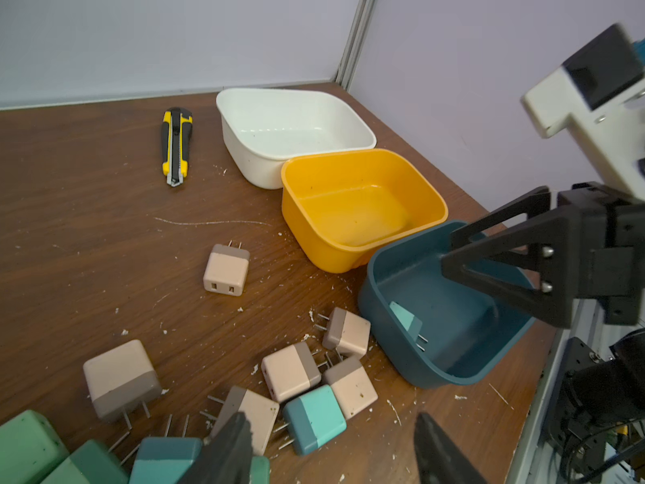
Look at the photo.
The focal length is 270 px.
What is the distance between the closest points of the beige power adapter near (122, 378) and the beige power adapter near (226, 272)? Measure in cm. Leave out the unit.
7.7

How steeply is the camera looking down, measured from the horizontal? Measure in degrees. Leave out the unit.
45

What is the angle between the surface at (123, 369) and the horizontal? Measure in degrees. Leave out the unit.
1

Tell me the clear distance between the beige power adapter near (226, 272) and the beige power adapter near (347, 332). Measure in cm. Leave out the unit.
9.9

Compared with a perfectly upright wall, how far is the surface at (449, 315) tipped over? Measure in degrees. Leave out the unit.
89

